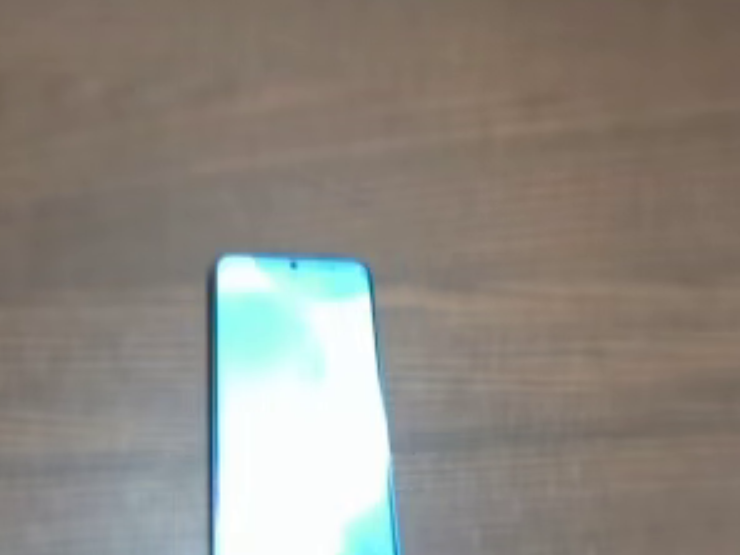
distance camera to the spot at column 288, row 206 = 40.1 cm
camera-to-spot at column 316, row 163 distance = 41.8 cm
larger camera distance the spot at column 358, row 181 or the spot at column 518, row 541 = the spot at column 358, row 181
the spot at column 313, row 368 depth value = 35.9 cm
